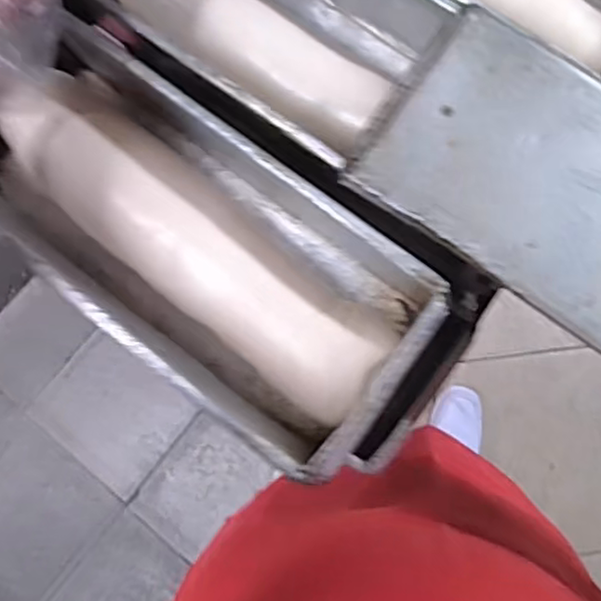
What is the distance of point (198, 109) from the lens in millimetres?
388

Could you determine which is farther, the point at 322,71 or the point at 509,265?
the point at 322,71

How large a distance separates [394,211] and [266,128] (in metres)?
0.09

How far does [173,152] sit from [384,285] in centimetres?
17.9

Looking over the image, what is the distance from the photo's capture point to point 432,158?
360 millimetres

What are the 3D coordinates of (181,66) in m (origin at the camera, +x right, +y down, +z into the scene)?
(-0.072, -0.143, 0.392)

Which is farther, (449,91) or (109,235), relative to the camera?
(109,235)

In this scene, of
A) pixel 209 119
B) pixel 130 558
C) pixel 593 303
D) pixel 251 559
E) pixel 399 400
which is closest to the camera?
pixel 593 303

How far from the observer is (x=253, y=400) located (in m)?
0.45

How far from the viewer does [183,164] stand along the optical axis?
472mm

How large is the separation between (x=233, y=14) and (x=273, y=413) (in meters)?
0.28

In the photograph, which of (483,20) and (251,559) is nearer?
(483,20)

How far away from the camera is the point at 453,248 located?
13.89 inches

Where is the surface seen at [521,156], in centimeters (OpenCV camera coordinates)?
(12.6, -8.2, 35.4)

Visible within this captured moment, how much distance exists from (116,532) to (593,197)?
1.38 m

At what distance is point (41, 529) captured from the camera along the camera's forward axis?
154.9 centimetres

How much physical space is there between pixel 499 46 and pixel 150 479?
1.32 m

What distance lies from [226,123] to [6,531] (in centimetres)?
143.2

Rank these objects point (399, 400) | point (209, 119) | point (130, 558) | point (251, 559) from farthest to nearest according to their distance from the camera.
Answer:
point (130, 558) > point (251, 559) > point (399, 400) > point (209, 119)

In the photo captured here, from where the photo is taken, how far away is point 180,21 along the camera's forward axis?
1.464 feet

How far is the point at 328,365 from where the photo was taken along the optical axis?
1.332ft

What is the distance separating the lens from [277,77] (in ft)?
1.48

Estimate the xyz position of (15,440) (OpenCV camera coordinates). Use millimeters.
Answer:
(-611, 292, 1559)
